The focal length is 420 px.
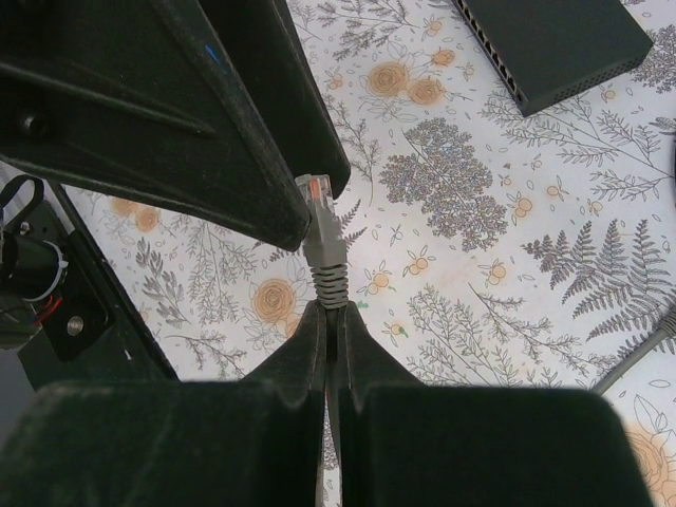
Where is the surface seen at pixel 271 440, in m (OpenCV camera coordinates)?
(-0.006, 0.017, 0.038)

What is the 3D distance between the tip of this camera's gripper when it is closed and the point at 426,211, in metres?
0.229

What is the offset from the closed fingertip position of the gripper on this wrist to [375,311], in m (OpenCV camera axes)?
(0.032, 0.025, 0.197)

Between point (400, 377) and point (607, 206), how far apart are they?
0.315 m

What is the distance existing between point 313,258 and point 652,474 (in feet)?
0.960

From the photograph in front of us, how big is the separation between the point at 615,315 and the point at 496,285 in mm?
84

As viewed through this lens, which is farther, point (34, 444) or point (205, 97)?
point (205, 97)

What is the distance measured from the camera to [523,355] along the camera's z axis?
1.012 feet

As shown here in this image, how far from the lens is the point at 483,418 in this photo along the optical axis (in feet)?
0.106

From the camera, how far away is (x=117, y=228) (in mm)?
443

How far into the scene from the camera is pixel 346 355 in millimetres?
94

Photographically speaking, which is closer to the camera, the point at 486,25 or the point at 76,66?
the point at 76,66

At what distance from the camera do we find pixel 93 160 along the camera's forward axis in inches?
4.23

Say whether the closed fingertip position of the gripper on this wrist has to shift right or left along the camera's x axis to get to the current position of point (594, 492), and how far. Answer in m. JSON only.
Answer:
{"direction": "right", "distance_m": 0.019}

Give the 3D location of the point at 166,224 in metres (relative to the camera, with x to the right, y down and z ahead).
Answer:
(-0.178, -0.035, 0.427)

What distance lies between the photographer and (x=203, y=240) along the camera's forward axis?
410 millimetres

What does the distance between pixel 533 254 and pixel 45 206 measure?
514mm

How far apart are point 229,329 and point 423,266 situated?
18.2cm

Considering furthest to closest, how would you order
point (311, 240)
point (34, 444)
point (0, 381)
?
1. point (0, 381)
2. point (311, 240)
3. point (34, 444)

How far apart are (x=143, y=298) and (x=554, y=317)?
1.217 ft

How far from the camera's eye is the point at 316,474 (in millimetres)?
64

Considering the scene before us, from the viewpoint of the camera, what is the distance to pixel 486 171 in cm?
35.2

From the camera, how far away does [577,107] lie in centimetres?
34.5

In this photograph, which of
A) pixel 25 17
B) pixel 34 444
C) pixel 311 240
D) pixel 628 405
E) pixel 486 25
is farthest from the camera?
pixel 486 25

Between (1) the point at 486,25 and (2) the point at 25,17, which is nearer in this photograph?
(2) the point at 25,17

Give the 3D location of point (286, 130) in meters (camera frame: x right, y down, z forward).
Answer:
(-0.016, -0.040, 0.130)

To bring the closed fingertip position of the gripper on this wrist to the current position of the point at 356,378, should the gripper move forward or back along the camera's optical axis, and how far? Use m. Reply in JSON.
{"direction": "back", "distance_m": 0.069}
